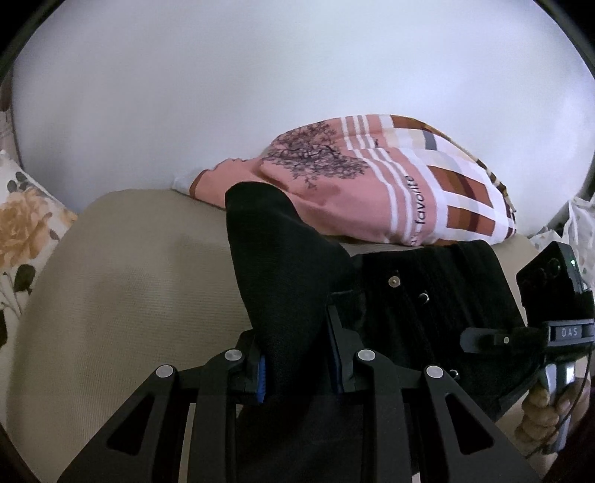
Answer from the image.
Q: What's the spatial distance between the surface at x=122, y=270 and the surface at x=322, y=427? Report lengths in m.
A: ~0.266 meters
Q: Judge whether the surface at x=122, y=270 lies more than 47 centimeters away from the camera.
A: no
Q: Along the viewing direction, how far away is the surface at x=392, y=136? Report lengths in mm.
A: ~359 millimeters
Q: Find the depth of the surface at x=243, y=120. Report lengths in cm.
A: ~36.3 centimeters
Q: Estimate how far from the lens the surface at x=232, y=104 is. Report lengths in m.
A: ~0.337 meters
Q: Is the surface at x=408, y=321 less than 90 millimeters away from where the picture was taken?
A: no
